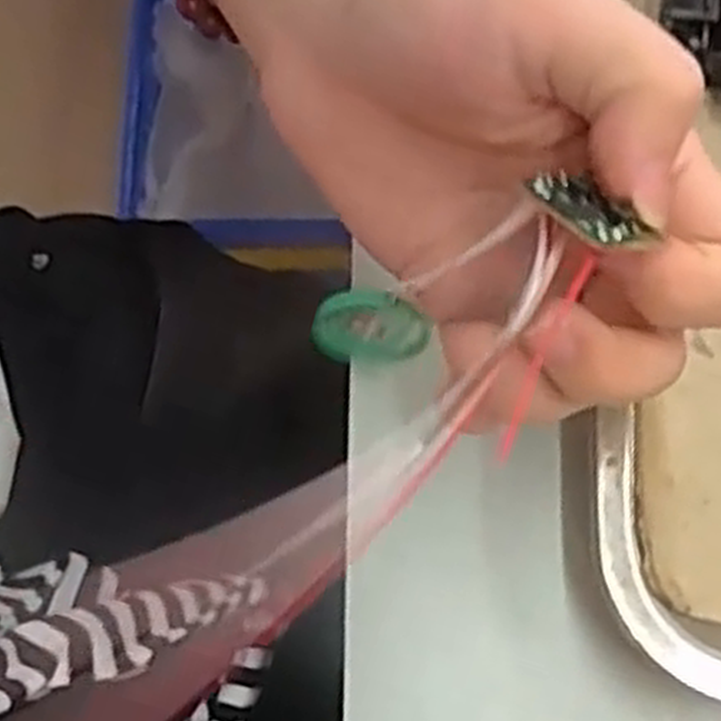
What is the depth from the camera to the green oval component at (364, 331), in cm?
27.3
